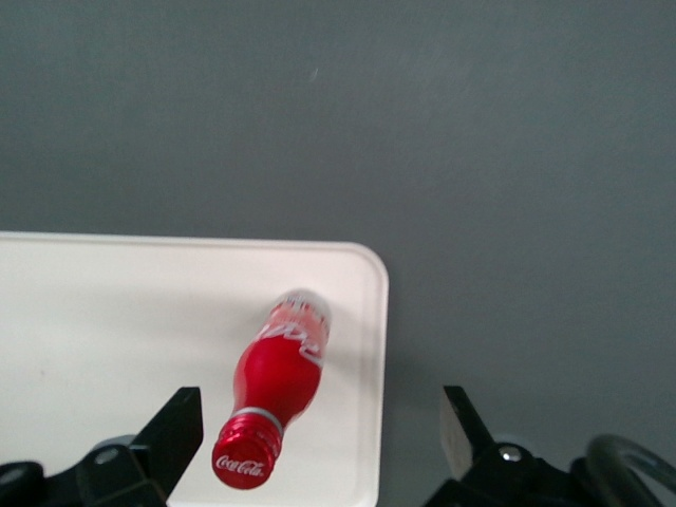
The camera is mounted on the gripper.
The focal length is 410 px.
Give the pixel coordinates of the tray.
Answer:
[127, 317]
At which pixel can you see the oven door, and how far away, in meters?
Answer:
not in view
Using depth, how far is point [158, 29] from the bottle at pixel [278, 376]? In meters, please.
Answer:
0.277 m
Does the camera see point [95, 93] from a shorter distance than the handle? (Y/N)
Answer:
not in view
